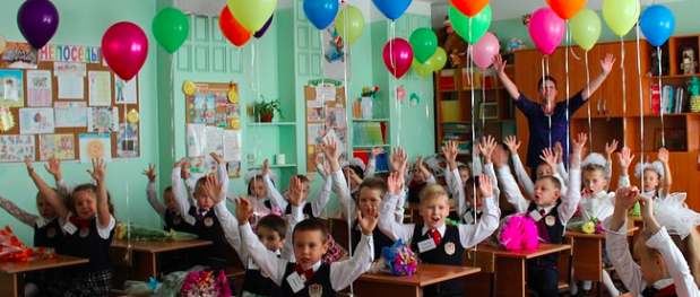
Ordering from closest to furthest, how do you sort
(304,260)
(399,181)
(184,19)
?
(304,260) < (399,181) < (184,19)

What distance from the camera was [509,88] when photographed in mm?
7426

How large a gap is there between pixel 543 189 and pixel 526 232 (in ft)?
2.15

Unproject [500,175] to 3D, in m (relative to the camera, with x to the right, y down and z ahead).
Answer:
(1.15, 0.21, 6.58)

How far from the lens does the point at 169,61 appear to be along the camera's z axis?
8.18 meters

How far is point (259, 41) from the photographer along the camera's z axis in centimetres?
914

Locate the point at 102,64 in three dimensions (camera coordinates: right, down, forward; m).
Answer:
(-2.23, -0.75, 7.77)

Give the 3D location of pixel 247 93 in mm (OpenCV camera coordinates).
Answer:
(-1059, -570, 8883)

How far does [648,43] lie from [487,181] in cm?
472

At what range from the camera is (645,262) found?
3660 millimetres

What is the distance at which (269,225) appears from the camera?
4.80 m

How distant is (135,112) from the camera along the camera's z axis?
8.07 meters

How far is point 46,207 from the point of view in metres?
5.80

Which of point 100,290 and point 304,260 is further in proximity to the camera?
point 100,290

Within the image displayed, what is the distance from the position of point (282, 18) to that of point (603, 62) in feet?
11.9

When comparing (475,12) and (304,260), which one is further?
(475,12)

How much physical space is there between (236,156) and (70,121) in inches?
69.3

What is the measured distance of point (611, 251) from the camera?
3.92 meters

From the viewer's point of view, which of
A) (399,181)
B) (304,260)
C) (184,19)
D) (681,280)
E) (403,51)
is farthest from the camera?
(403,51)

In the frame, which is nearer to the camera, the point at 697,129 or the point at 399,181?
the point at 399,181

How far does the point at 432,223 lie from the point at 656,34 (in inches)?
136

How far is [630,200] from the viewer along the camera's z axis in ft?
11.9

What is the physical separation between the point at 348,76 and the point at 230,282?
444 centimetres
